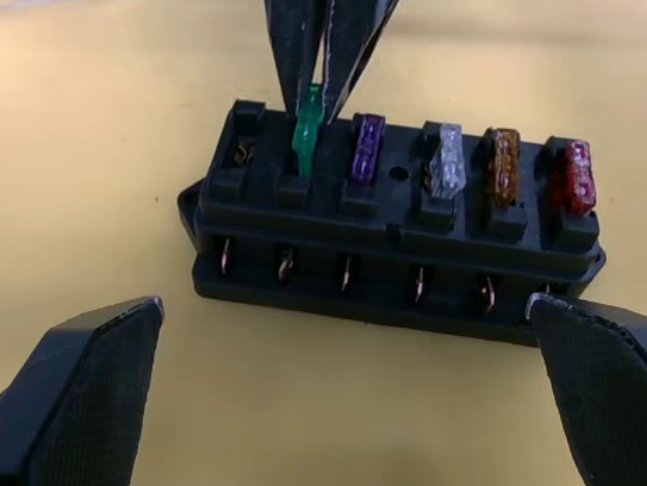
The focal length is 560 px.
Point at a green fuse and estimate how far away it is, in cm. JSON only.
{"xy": [307, 135], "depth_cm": 12.2}
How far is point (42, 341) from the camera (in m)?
0.075
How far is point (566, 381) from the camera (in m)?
0.089
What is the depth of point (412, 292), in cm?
13.6
